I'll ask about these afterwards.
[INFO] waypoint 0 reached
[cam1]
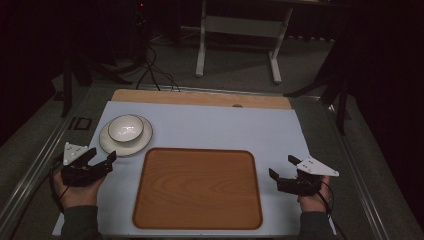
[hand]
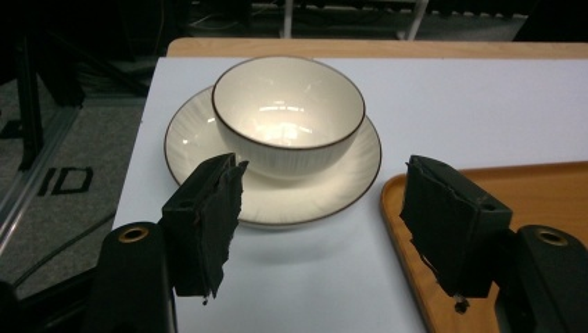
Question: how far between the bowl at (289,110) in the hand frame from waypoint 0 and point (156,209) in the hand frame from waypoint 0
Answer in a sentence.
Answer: As the crow flies, the bowl at (289,110) in the hand frame from waypoint 0 to point (156,209) in the hand frame from waypoint 0 is 0.146 metres.

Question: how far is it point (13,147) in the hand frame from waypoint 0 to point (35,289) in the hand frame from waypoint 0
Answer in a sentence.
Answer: The distance separating point (13,147) in the hand frame from waypoint 0 and point (35,289) in the hand frame from waypoint 0 is roughly 0.582 metres.

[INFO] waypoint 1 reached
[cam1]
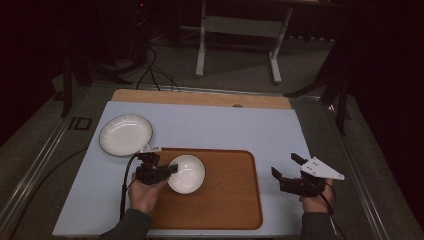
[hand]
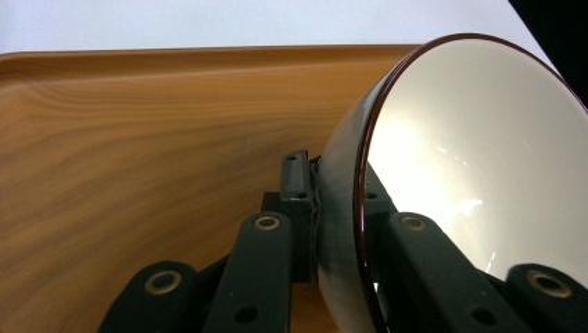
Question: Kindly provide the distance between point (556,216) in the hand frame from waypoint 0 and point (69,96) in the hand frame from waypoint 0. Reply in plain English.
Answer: Straight-line distance, point (556,216) in the hand frame from waypoint 0 to point (69,96) in the hand frame from waypoint 0: 1.483 metres.

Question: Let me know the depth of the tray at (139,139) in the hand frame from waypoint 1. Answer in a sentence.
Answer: The tray at (139,139) in the hand frame from waypoint 1 has a depth from the camera of 0.143 metres.

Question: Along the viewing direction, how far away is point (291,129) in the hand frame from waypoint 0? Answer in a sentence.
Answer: Point (291,129) in the hand frame from waypoint 0 sits 0.286 metres from the camera.

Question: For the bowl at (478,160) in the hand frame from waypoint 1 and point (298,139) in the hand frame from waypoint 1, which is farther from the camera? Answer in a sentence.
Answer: Measured from the camera, the farther of the bowl at (478,160) in the hand frame from waypoint 1 and point (298,139) in the hand frame from waypoint 1 is point (298,139) in the hand frame from waypoint 1.

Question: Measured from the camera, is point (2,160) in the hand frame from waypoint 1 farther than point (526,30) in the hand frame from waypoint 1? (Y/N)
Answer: N

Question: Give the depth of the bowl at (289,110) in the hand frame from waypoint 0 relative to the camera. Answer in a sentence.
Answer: The camera is separated from the bowl at (289,110) in the hand frame from waypoint 0 by 0.289 metres.

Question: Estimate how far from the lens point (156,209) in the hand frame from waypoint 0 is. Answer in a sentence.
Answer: In camera coordinates, point (156,209) in the hand frame from waypoint 0 has a depth of 0.234 metres.

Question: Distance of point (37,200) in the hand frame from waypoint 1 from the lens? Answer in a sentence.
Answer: The distance from the camera to point (37,200) in the hand frame from waypoint 1 is 0.118 metres.

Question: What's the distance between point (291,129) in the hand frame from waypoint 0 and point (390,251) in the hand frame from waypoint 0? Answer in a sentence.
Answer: Point (291,129) in the hand frame from waypoint 0 and point (390,251) in the hand frame from waypoint 0 sit about 0.137 metres from each other.

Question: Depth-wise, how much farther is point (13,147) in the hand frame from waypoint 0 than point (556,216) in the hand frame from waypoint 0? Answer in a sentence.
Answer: The depth gap between point (556,216) in the hand frame from waypoint 0 and the farther point (13,147) in the hand frame from waypoint 0 is 0.794 metres.

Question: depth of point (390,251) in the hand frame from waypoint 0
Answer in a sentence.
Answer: In camera coordinates, point (390,251) in the hand frame from waypoint 0 has a depth of 0.228 metres.

